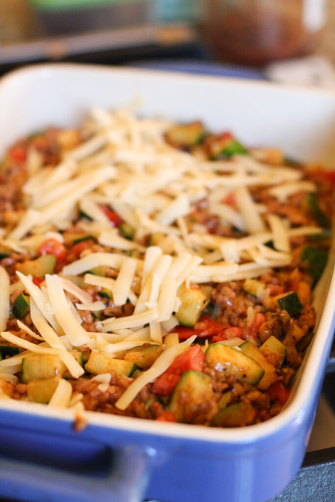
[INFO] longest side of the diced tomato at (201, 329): 0.9 inches
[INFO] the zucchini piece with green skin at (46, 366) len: 0.9 inches
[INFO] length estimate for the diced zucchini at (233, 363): 0.9 inches
